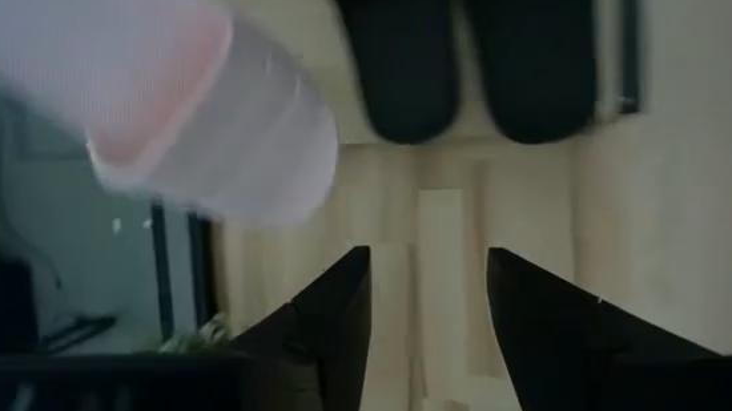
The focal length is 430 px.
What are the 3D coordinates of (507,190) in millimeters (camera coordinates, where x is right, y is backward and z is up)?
(126, -376, 13)

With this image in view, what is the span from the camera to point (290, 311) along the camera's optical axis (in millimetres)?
71

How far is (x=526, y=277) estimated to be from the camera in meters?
0.084

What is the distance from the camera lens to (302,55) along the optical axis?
1.288 ft

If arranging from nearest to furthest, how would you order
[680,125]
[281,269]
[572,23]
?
[572,23]
[680,125]
[281,269]

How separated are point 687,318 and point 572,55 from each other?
9.09 inches

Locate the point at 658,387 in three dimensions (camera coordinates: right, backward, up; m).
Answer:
(0.033, -0.047, -0.021)

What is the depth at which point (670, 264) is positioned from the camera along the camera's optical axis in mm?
331

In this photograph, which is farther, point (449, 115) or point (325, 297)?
point (449, 115)

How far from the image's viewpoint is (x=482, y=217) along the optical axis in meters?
0.387

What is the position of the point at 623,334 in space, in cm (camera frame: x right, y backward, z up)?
(3.8, -6.1, -1.9)

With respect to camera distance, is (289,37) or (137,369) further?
(289,37)

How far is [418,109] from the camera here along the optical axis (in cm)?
32.2

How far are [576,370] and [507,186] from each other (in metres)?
0.328

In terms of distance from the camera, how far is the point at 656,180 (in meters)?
0.329

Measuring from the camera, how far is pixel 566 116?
0.925 ft

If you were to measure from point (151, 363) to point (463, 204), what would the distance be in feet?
1.222

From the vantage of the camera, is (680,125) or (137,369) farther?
(680,125)

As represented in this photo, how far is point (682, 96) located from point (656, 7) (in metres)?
0.073

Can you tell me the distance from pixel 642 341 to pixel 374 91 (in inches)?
11.85

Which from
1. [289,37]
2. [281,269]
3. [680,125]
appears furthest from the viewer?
[281,269]

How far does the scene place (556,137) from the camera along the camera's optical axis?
0.289 m

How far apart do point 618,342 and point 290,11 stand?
40.2cm
